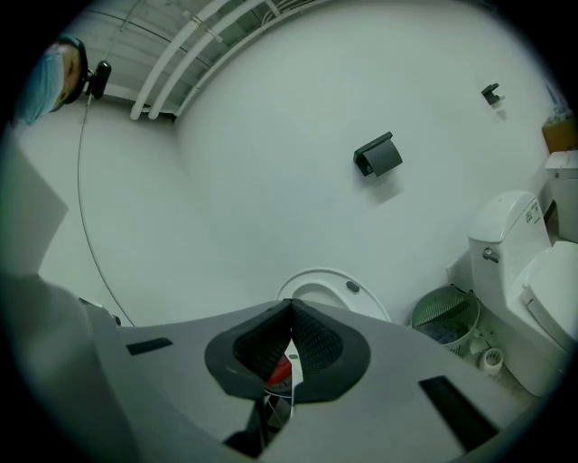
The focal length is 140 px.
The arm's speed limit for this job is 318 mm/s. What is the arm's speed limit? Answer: The arm's speed limit is 318 mm/s.
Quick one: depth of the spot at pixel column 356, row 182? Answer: About 0.585 m
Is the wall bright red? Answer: No, the wall is a pale whitish colour.
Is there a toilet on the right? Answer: Yes, a white toilet stands on the right side.
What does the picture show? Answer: A fisheye view of a bathroom with white fixtures, a wall-mounted dark holder, a basket on the floor, a gripper in the foreground and a masked person at the upper left.
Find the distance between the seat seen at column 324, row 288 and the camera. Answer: About 0.389 m
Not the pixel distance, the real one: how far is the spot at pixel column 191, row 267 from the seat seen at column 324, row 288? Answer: About 0.792 m
